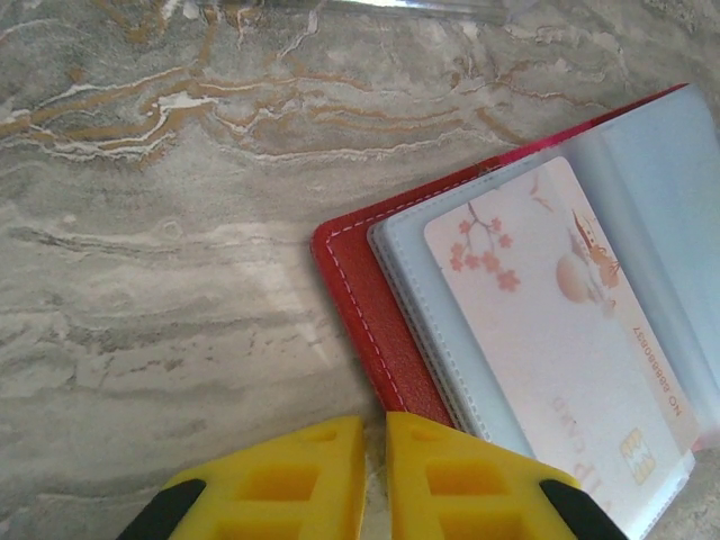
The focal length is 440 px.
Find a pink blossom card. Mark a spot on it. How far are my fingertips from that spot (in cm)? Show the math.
Where the fingertips would meet: pixel (371, 436), depth: about 9.3 cm
Pink blossom card: pixel (551, 326), depth: about 10.4 cm
Ahead = object depth - fingertip depth = 10.4 - 9.3 = 1.1 cm
Right of the fingertips: about 4.3 cm
Down from the fingertips: about -2.2 cm
Distance = sqrt(ahead^2 + right^2 + down^2) = sqrt(1.1^2 + 4.3^2 + (-2.2)^2) = 5.0 cm
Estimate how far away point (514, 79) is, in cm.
13.1
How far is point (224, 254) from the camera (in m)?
0.09
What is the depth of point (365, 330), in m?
0.09
